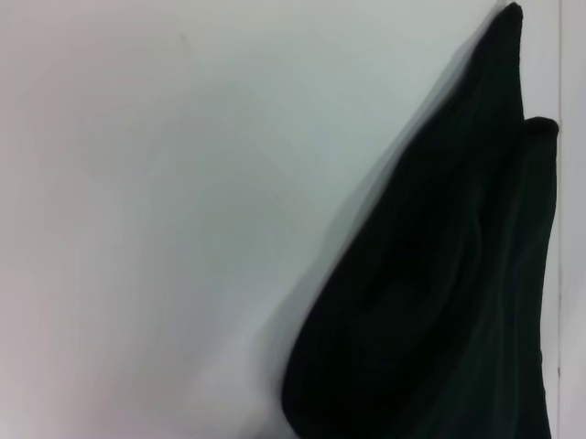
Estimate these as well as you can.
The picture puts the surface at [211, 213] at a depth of 13 centimetres.
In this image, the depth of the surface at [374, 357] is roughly 18 centimetres.
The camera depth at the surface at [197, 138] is 13 centimetres.
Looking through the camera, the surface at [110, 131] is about 11 centimetres away.
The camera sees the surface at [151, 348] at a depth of 13 centimetres.
